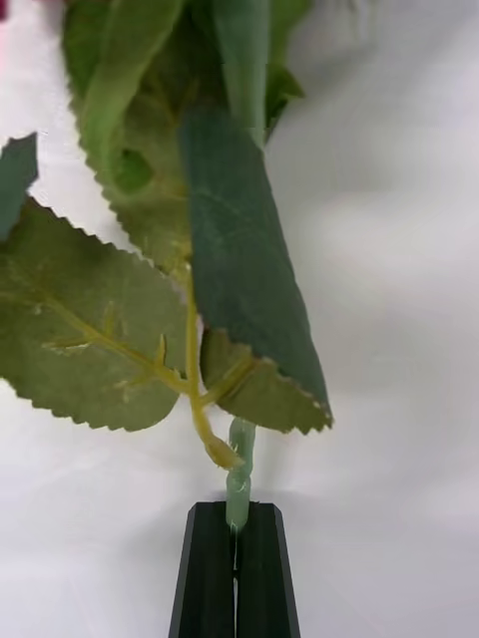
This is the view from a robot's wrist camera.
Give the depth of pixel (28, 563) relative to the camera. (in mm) roughly 115 millimeters
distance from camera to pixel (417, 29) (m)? roughly 0.079 meters
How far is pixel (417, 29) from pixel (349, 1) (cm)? roughly 1.5 centimeters
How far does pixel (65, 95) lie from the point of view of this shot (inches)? roughly 3.3 inches
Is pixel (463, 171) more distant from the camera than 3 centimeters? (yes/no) yes
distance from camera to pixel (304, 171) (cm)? roughly 8.6 centimeters
